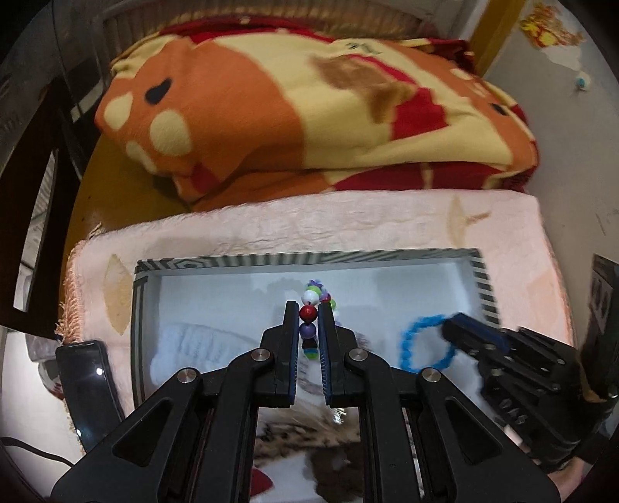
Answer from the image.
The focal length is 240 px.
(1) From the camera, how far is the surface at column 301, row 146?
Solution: ~16.9 cm.
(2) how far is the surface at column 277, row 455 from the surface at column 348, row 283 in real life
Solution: ~15.2 cm.
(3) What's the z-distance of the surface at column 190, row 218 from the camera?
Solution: ~18.3 cm.
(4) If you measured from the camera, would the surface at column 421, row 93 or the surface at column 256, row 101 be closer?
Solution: The surface at column 256, row 101.
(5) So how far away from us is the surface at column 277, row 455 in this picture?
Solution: ~11.4 cm.
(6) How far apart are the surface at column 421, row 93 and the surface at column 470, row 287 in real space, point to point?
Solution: ~21.8 cm.
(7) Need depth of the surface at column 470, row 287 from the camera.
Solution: ~22.0 cm.
